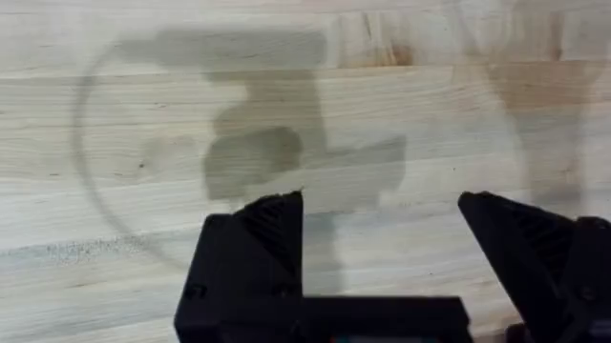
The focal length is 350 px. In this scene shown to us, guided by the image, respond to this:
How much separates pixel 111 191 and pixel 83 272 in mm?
81

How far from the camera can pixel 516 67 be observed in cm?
34.8

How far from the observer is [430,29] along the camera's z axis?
0.320m

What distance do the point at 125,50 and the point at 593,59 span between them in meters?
0.454

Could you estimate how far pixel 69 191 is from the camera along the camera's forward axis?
29.4cm

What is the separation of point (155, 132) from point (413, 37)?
0.807ft

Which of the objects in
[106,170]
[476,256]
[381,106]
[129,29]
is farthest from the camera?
[476,256]

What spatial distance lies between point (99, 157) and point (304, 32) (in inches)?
7.98

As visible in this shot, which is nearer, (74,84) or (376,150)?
(74,84)

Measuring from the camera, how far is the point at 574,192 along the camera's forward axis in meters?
0.403

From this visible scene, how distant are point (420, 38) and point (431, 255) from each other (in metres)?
0.227

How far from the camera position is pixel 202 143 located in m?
0.306

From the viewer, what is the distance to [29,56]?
0.264m

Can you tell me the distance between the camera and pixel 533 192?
0.391 metres

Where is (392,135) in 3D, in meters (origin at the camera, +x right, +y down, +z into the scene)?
(0.088, -0.038, 0.339)

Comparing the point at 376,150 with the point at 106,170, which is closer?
the point at 106,170

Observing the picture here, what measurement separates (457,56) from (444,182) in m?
0.125

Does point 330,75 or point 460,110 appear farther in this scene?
point 460,110

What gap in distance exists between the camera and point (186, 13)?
27.8 cm

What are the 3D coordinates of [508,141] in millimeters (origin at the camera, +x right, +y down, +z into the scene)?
(217, -36, 368)

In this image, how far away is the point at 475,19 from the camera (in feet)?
1.073

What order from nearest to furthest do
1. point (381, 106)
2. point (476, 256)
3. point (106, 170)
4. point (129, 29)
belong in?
point (129, 29), point (106, 170), point (381, 106), point (476, 256)

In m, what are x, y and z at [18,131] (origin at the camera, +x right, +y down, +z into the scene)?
(-0.225, -0.034, 0.275)
